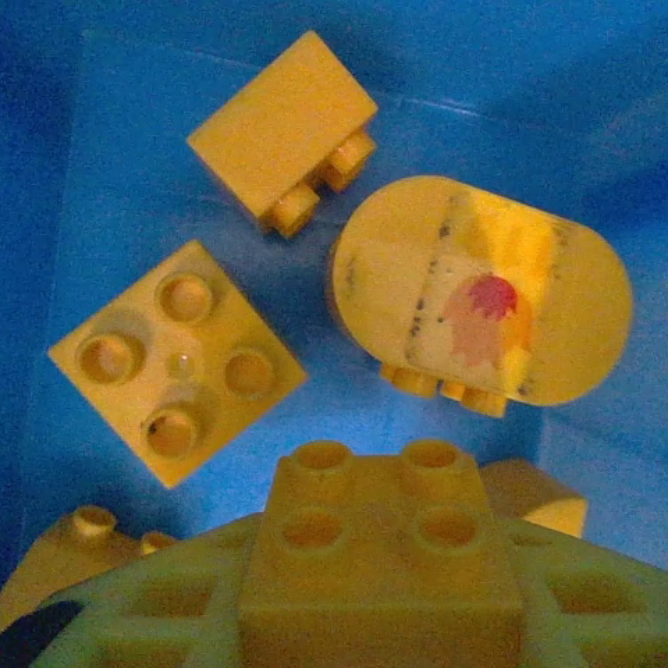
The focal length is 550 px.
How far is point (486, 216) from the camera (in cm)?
10.7
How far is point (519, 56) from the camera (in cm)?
10.8
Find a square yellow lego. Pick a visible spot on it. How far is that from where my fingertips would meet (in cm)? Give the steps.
Where the fingertips would meet: at (379, 541), depth ≈ 9.3 cm
Square yellow lego: at (379, 567), depth ≈ 6.5 cm
Ahead = object depth - fingertip depth = 6.5 - 9.3 = -2.8 cm
Right of the fingertips ≈ 0.0 cm
Down from the fingertips ≈ -0.7 cm
Straight-line distance = sqrt(ahead^2 + right^2 + down^2) = sqrt((-2.8)^2 + 0.0^2 + (-0.7)^2) = 2.9 cm
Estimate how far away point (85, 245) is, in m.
0.125
